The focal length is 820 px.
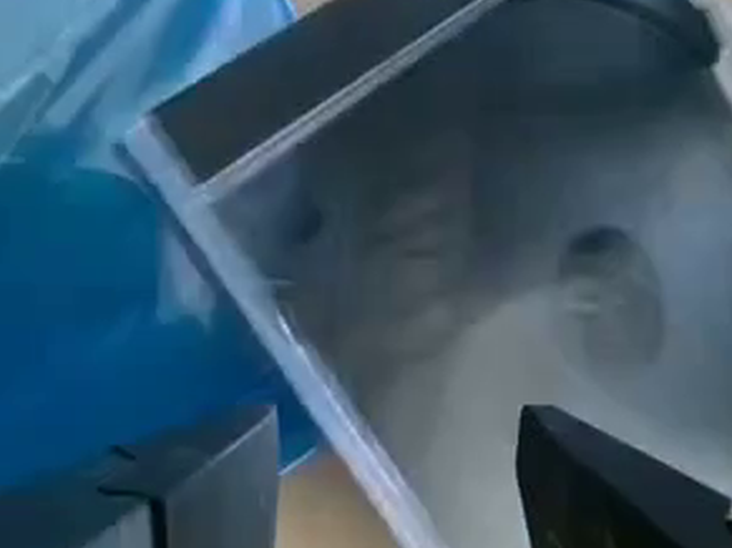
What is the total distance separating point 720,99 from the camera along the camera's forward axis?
0.181 m

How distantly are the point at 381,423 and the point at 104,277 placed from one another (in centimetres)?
5.3

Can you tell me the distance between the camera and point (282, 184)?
0.126 meters

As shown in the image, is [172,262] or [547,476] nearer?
[547,476]

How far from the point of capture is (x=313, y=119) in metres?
0.128

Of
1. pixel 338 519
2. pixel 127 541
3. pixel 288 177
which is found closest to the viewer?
pixel 127 541

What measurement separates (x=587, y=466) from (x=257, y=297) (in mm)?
61

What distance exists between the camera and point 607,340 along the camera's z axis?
6.75 inches

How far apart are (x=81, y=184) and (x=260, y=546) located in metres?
0.071

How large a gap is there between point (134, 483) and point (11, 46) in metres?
0.088

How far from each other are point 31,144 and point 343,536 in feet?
0.299

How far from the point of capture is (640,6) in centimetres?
16.7

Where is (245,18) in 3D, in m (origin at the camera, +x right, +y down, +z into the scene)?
(-0.021, -0.044, 0.142)

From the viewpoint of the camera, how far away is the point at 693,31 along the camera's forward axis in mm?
175

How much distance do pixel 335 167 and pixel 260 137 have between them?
14 millimetres

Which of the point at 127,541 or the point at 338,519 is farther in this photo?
the point at 338,519

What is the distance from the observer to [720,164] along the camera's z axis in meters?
0.182

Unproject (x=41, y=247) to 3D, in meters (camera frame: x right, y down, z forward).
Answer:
(-0.052, -0.004, 0.129)

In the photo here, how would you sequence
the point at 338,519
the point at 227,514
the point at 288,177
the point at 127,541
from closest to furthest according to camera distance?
1. the point at 127,541
2. the point at 227,514
3. the point at 288,177
4. the point at 338,519

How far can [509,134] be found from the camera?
0.493 feet

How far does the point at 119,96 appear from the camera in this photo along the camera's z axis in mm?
133

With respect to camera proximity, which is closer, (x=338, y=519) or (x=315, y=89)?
(x=315, y=89)

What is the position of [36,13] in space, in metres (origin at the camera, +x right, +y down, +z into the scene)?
(-0.053, -0.042, 0.129)
